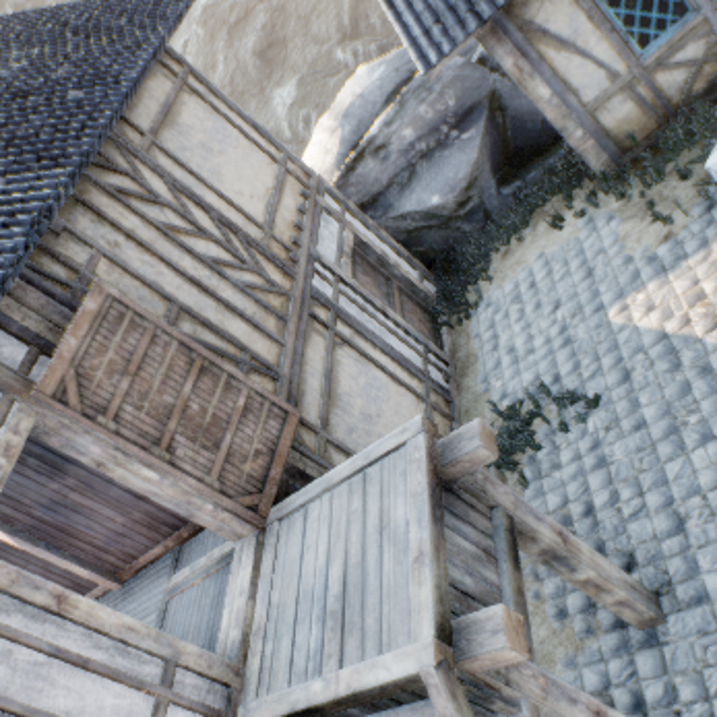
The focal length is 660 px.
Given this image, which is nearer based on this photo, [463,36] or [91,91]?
[91,91]

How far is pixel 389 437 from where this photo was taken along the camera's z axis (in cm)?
492

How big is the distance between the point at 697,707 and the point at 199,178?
286 inches

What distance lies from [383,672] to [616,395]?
5139mm

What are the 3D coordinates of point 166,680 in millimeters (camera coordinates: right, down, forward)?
(-1316, 2202, 4169)

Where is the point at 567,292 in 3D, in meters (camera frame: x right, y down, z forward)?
(2.72, -0.82, 9.49)

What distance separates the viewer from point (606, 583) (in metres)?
5.50

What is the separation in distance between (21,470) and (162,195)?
130 inches

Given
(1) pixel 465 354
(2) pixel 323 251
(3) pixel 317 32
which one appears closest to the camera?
(2) pixel 323 251

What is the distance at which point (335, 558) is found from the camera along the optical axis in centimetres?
460

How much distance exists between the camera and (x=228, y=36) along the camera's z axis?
145 feet

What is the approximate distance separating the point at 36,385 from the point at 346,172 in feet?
27.3

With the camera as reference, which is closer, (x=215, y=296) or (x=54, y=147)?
(x=54, y=147)

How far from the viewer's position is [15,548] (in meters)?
7.15

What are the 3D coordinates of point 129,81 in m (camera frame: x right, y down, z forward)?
(-2.44, -2.86, 7.00)

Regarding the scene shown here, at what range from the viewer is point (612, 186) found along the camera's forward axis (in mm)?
9767

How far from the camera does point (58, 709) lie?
3593 millimetres

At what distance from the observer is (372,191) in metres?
12.1

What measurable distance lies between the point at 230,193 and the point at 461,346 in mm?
4276

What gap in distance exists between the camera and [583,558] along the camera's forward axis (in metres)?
5.37

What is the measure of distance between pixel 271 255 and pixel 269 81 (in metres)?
34.9

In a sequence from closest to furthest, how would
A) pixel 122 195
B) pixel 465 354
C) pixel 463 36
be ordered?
pixel 122 195 < pixel 463 36 < pixel 465 354

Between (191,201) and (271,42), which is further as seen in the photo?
(271,42)
